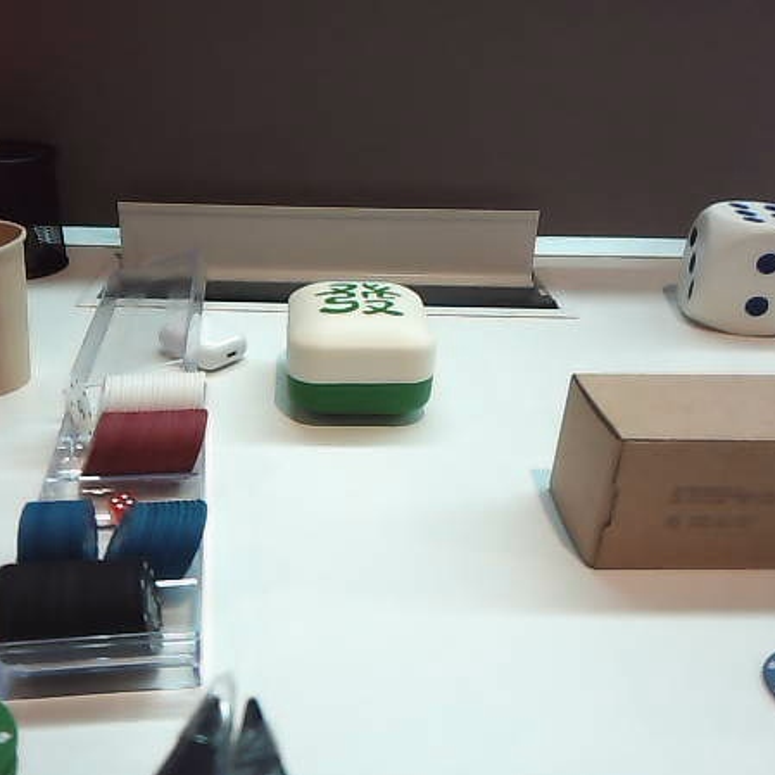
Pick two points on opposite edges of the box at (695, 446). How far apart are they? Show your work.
Actual size ≈ 8.9 cm
Edge pixels: (695, 375), (695, 568)
Size in pixels = 568 - 375 = 193 px
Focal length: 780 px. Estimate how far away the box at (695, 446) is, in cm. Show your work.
Depth = focal length * actual size / size in pixels = 780 * 8.9 / 193 = 36.0 cm
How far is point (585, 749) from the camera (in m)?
0.27
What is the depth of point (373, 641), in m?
0.31
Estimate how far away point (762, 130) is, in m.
0.67
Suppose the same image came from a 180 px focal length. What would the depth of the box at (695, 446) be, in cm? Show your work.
Depth = focal length * actual size / size in pixels = 180 * 8.9 / 193 = 8.3 cm
